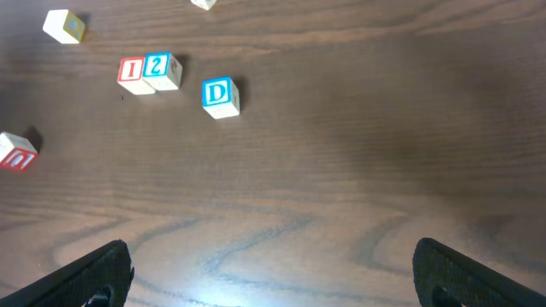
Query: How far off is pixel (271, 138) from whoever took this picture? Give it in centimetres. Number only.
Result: 29.6
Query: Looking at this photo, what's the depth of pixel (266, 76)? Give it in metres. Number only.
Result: 0.316
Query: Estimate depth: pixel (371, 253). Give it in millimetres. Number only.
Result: 250
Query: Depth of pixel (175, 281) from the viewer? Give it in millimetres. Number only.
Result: 276
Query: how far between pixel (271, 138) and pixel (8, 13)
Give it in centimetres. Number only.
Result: 46.5
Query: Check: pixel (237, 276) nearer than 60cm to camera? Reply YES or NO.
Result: YES
